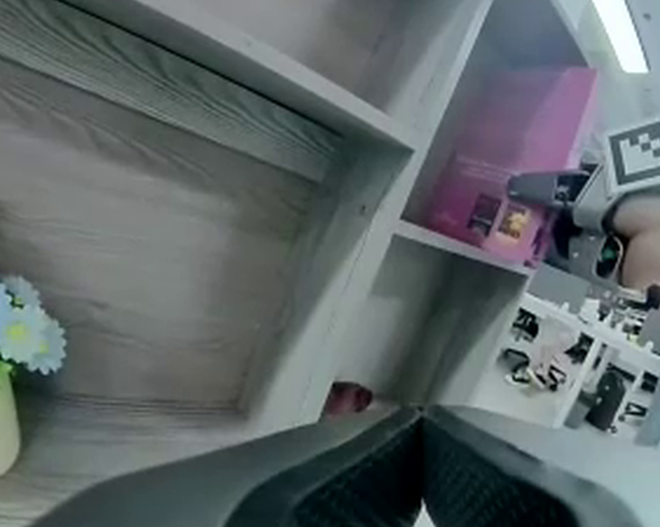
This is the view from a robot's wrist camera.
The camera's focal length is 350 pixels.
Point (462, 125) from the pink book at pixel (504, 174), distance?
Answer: around 0.109 m
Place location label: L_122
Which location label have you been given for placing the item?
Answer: The place location label is L_122.
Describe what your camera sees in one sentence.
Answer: A wooden shelf unit seen at a tilt holds light blue flowers in a pale vase and a bright pink box or book, with dark gripper jaws in front and a white office space with desks and chairs in the background.
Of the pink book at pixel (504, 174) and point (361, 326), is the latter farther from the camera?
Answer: yes
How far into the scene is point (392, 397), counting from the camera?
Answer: around 0.558 m
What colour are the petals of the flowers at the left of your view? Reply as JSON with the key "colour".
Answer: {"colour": "light blue"}
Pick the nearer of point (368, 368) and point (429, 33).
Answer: point (429, 33)
